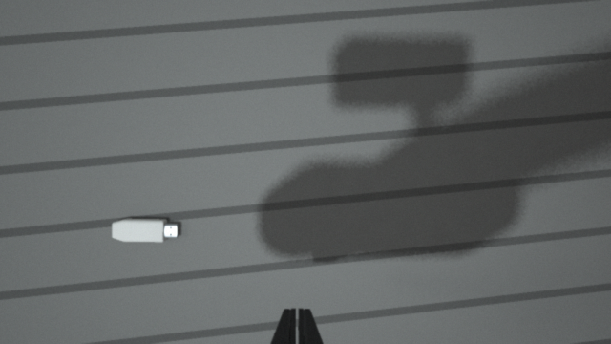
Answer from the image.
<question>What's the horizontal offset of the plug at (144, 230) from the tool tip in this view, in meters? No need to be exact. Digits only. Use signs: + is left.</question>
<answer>+0.08</answer>
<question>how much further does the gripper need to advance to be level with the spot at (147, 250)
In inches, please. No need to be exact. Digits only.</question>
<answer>2</answer>
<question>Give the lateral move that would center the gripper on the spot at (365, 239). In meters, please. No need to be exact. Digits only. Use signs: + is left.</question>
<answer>-0.04</answer>
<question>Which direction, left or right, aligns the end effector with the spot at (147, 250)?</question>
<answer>left</answer>
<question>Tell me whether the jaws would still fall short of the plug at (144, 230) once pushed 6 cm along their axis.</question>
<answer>no</answer>
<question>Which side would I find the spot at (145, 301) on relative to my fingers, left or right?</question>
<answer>left</answer>
